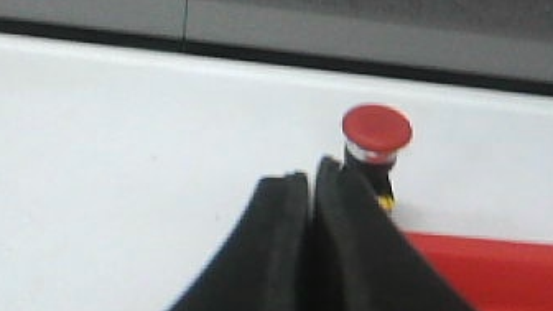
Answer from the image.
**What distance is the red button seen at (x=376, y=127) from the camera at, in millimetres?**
434

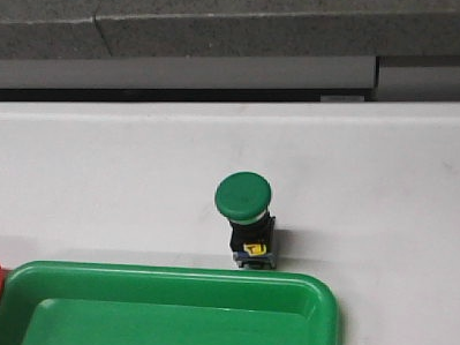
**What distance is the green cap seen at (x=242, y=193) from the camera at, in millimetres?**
373

